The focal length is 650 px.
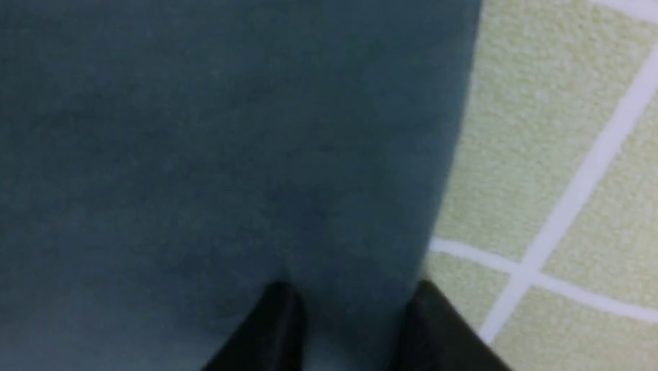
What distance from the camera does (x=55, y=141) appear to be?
0.325 feet

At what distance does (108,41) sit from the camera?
0.090 m

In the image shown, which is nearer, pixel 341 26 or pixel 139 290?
pixel 341 26

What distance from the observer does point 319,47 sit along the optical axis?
0.090 m

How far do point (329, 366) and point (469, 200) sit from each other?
4.5 centimetres

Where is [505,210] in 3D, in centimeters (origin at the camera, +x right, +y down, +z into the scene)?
(2.9, 0.4, 10.4)

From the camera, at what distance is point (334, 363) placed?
0.124 metres

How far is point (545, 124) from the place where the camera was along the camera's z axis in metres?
0.095

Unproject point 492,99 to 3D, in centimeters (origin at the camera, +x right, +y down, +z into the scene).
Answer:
(2.4, -1.2, 9.3)

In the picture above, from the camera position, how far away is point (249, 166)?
0.101 meters

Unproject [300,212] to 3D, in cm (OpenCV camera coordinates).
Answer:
(-0.5, 0.4, 10.5)

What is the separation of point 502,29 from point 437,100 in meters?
0.013

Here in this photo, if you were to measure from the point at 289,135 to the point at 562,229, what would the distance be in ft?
0.157

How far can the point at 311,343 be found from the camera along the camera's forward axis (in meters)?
0.121

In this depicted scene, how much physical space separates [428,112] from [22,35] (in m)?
0.058

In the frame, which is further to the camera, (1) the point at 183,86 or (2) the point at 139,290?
(2) the point at 139,290

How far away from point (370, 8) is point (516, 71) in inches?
0.88

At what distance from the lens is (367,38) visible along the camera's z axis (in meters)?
0.089

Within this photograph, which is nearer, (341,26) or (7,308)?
(341,26)

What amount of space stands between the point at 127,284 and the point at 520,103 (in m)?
0.073

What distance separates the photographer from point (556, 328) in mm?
120
